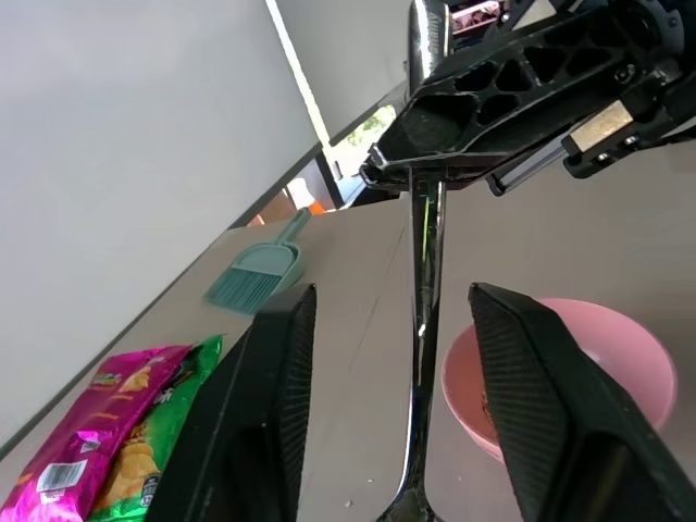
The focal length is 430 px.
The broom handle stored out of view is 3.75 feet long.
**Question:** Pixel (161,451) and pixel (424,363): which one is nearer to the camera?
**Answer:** pixel (424,363)

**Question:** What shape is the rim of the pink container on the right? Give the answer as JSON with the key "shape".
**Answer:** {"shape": "round"}

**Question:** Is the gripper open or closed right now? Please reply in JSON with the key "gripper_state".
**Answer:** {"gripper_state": "open"}

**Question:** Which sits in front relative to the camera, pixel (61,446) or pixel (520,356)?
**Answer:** pixel (520,356)

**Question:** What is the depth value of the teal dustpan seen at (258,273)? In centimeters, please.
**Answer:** 59.6

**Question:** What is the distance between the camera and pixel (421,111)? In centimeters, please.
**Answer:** 9.6

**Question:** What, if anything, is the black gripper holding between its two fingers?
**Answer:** The gripper isn't clamping anything between its two fingers.

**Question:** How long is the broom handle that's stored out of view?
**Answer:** The broom handle is 3.75 feet long.

